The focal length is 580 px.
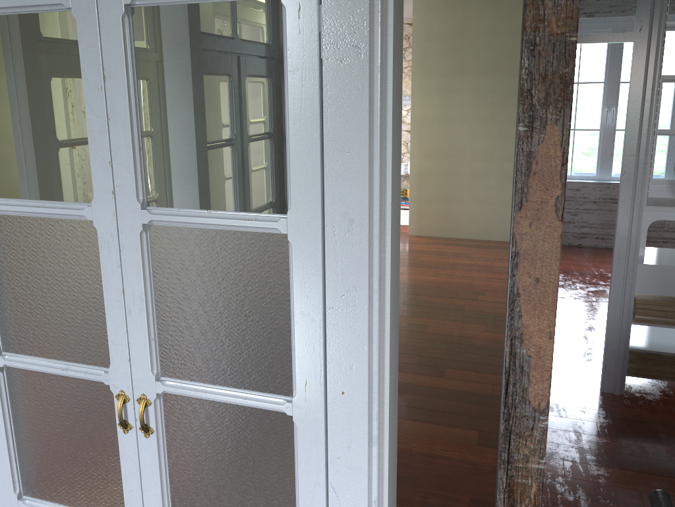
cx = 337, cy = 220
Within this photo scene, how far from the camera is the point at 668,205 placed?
11.2 ft

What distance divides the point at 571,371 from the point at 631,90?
1.89 meters

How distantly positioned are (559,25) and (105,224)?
1081 millimetres

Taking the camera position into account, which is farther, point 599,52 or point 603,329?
point 599,52

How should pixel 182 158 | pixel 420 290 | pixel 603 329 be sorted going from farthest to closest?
pixel 420 290, pixel 603 329, pixel 182 158

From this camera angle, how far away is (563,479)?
2.88 metres

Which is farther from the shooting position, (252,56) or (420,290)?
(420,290)

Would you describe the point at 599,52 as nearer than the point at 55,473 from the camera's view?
No

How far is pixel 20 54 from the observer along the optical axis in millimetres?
1381

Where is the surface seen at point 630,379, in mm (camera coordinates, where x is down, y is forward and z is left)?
(1051, 3860, -1938)

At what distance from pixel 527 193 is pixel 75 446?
1414 mm

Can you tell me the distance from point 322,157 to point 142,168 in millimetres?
440

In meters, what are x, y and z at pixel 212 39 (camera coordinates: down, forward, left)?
(-0.38, 1.23, 0.26)

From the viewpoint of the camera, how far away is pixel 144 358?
1.44 meters

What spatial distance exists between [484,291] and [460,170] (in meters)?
2.26

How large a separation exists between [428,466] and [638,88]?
7.79ft

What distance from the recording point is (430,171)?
24.7 ft

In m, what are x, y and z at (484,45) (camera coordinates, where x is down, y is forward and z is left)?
(-2.11, 7.03, -1.77)

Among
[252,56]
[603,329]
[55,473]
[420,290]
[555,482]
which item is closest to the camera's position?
[252,56]

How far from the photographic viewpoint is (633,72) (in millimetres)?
3290

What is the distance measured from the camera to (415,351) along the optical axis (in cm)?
431

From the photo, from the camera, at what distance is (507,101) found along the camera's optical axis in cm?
708

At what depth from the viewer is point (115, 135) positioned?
1.33 metres
